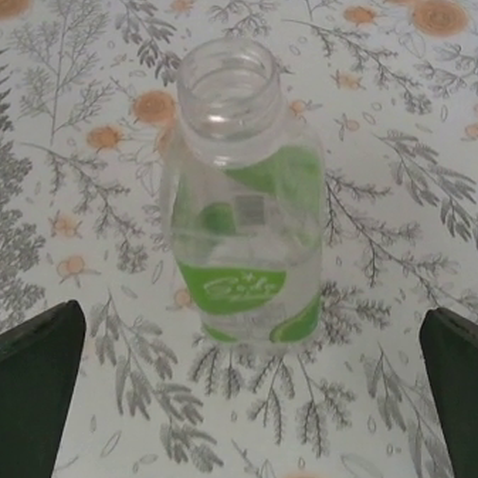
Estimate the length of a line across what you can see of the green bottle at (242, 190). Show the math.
Physical size ≈ 5.8 cm
Edge pixels: (160, 190), (324, 190)
Size in pixels = 324 - 160 = 164 px
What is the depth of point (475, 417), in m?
0.114
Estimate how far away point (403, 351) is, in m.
0.275
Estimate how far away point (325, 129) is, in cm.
35.0
